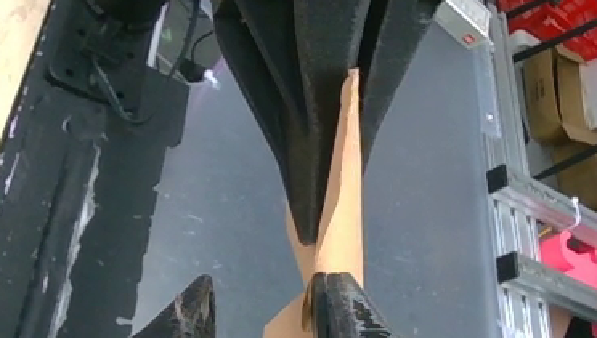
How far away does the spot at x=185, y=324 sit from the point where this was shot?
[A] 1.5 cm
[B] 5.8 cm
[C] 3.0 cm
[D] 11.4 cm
D

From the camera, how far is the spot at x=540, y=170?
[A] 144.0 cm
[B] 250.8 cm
B

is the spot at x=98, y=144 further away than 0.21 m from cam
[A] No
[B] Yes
B

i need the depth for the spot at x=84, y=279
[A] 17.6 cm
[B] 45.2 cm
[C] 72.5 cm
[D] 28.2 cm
B

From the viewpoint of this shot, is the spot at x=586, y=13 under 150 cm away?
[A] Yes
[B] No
B

